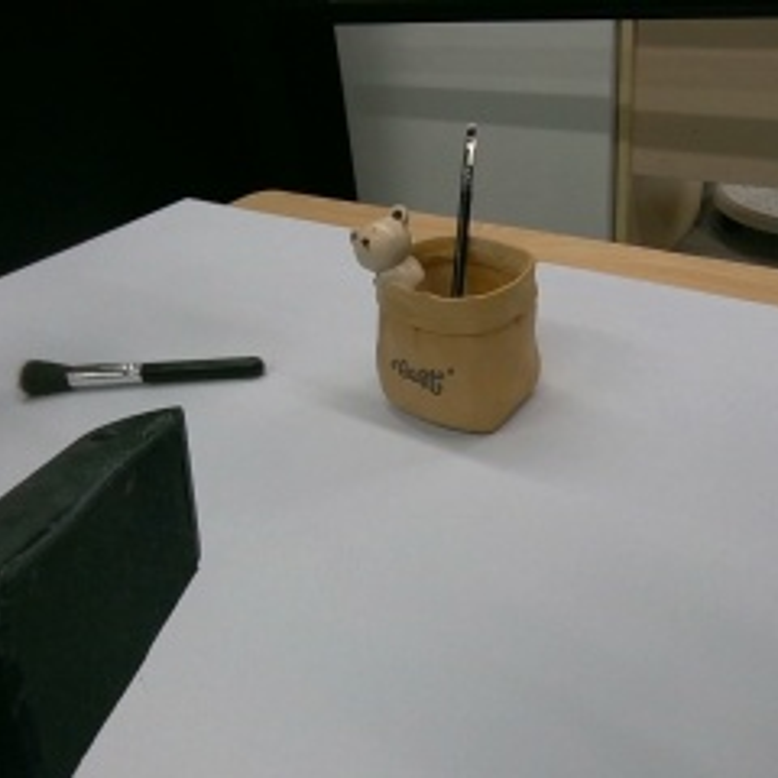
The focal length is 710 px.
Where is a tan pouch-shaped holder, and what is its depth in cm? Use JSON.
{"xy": [455, 341], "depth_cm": 32.1}
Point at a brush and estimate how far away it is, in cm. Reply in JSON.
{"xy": [47, 377], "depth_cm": 41.7}
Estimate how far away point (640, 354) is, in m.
0.398
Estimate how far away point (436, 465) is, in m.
0.334
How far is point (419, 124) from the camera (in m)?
1.685
